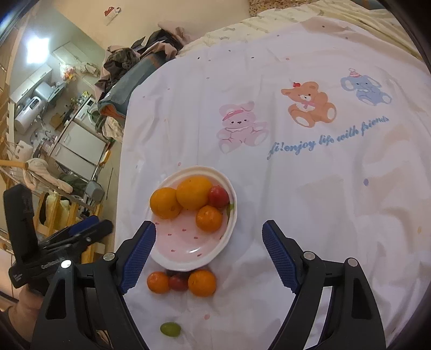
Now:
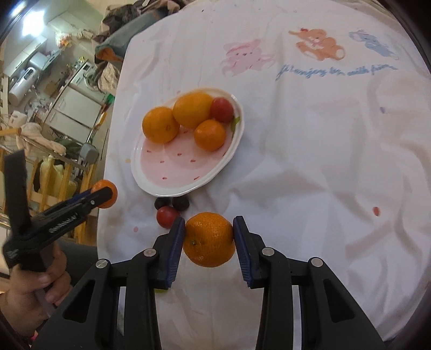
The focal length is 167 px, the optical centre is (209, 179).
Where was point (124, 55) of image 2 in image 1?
[126, 112]
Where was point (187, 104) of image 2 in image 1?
[188, 191]
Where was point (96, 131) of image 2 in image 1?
[101, 169]
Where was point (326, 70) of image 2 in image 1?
[315, 140]
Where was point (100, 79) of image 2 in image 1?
[104, 126]
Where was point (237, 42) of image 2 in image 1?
[232, 105]
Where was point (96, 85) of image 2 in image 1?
[100, 132]
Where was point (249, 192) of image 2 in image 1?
[240, 269]
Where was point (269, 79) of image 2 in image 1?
[261, 158]
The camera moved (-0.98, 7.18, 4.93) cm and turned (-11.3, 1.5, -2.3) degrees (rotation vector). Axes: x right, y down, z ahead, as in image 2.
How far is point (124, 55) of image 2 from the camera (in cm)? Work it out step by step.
Match in image 1: (126, 112)
Lens distortion: too large to triangulate
Depth ≈ 37.6 cm
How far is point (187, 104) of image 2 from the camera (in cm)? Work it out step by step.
Match in image 1: (188, 191)
Lens distortion: too large to triangulate
Depth ≈ 21.8 cm
